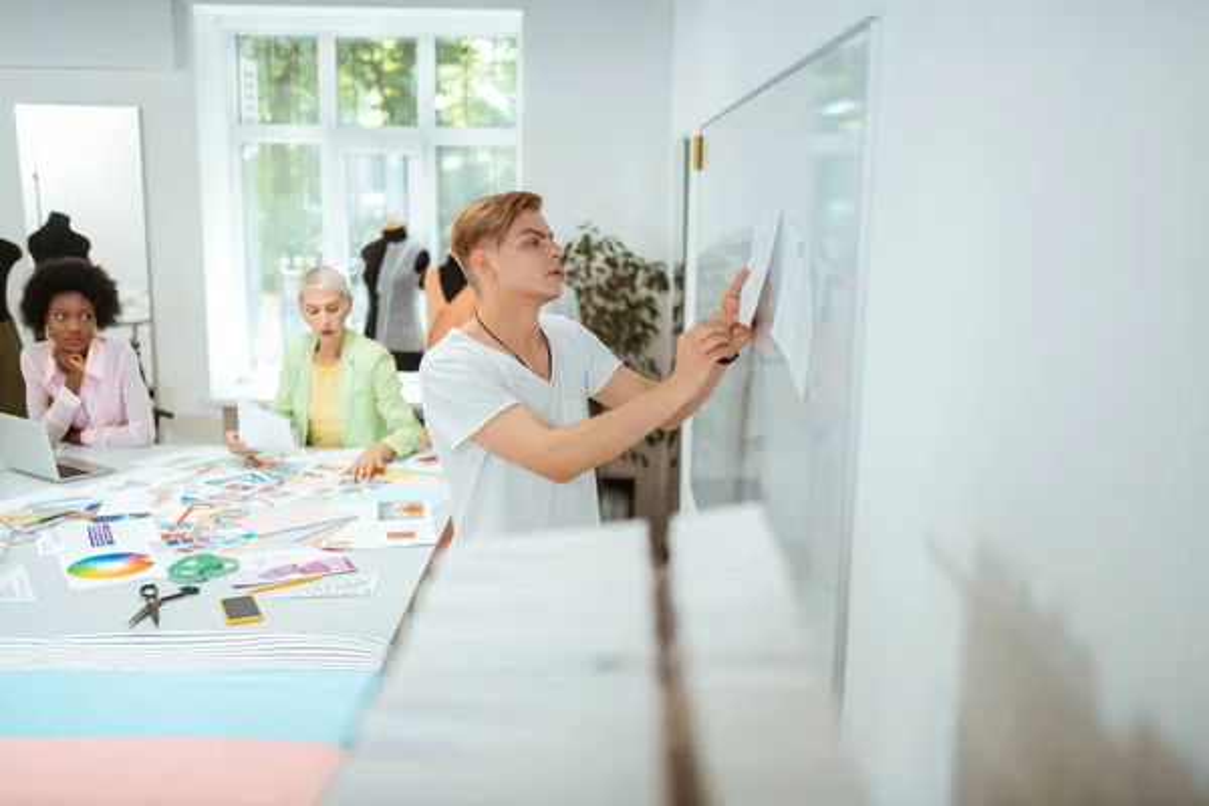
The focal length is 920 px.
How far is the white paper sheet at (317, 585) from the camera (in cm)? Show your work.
Edges: (255, 593), (377, 587)
Actual size parallel to the image plane ≈ 24.4 cm
Size in pixels = sqrt((377 - 255)^2 + (593 - 587)^2) = 122 px
Depth = focal length * actual size / size in pixels = 920 * 24.4 / 122 = 184.0 cm
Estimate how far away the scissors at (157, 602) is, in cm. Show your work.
Edges: (127, 627), (198, 587)
Actual size parallel to the image plane ≈ 15.7 cm
Size in pixels = sqrt((198 - 127)^2 + (627 - 587)^2) = 81 px
Depth = focal length * actual size / size in pixels = 920 * 15.7 / 81 = 178.3 cm
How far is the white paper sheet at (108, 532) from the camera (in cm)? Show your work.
Edges: (59, 539), (158, 534)
Actual size parallel to the image plane ≈ 23.5 cm
Size in pixels = sqrt((158 - 59)^2 + (539 - 534)^2) = 99 px
Depth = focal length * actual size / size in pixels = 920 * 23.5 / 99 = 218.4 cm
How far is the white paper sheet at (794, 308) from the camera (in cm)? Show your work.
Edges: (782, 218), (804, 398)
Actual size parallel to the image plane ≈ 28.1 cm
Size in pixels = sqrt((804 - 782)^2 + (398 - 218)^2) = 181 px
Depth = focal length * actual size / size in pixels = 920 * 28.1 / 181 = 142.8 cm
